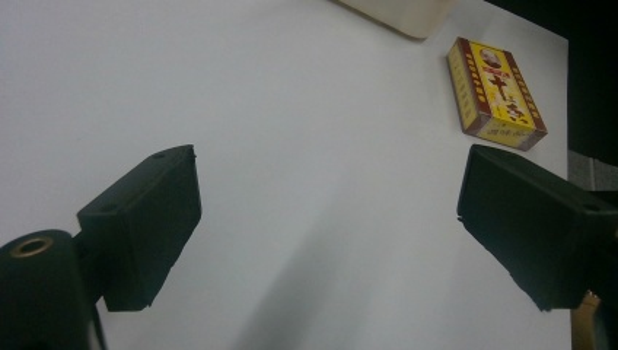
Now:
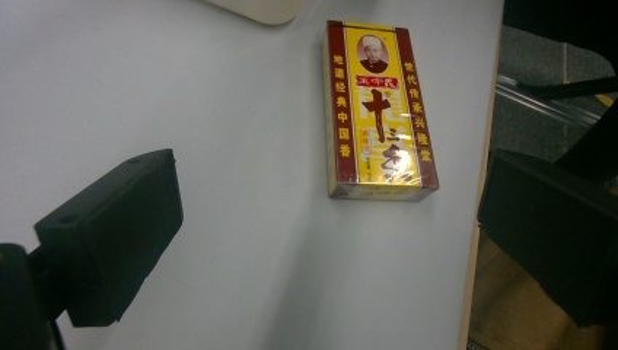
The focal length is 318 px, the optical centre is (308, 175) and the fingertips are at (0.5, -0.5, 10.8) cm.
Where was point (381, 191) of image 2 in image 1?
[504, 130]
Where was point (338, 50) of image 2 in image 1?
[468, 51]
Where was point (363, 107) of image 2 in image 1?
[489, 81]
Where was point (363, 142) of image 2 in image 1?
[493, 97]
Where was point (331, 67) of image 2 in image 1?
[465, 59]
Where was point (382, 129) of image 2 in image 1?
[503, 94]
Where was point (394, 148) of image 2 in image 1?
[513, 105]
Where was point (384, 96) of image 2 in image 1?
[501, 80]
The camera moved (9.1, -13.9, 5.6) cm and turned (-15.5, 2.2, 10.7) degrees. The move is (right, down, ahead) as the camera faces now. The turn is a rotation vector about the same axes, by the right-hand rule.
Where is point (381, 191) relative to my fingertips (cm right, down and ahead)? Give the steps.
Match in image 1: (504, 130)
Lens distortion: small
Corrected for the turn = (504, 130) rotated by (15.5, -2.2, -10.7) degrees = (484, 0)
Shift in y = 0 - 191 = -191 px
Pixels from centre = 0 - 175 = -175 px
Depth = (focal length · move down - pixels from centre · move ahead) / shift = (318 · (-13.9) - (-175) · 5.6) / (-191) = (-4420.2 - (-980)) / (-191) = -3440.2 / (-191) = 18.0 cm
Right of the camera = (x - centre x) · depth / focal length = (381 - 308) · 18.0 / 318 = 4.1 cm
Down from the camera = (y - centre y) · depth / focal length = (191 - 175) · 18.0 / 318 = 0.9 cm
Offset = (right, down, depth) - fingertips = (4.1, 0.9, 18.0) - (0.5, -0.5, 10.8) = (3.6, 1.4, 7.2) cm
Between the fingers? no
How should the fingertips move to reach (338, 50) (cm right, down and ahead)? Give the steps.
Match in image 1: (468, 51)
Lens distortion: small
Corrected for the turn = (468, 51) rotated by (15.5, -2.2, -10.7) degrees = (441, -92)
Shift in y = -92 - 50 = -142 px
Pixels from centre = -92 - 175 = -267 px
Depth = (focal length · move down - pixels from centre · move ahead) / shift = (318 · (-13.9) - (-267) · 5.6) / (-142) = (-4420.2 - (-1495.2)) / (-142) = -2925 / (-142) = 20.6 cm
Right of the camera = (x - centre x) · depth / focal length = (338 - 308) · 20.6 / 318 = 1.9 cm
Down from the camera = (y - centre y) · depth / focal length = (50 - 175) · 20.6 / 318 = -8.1 cm
Offset = (right, down, depth) - fingertips = (1.9, -8.1, 20.6) - (0.5, -0.5, 10.8) = (1.4, -7.6, 9.8) cm
Between the fingers? no
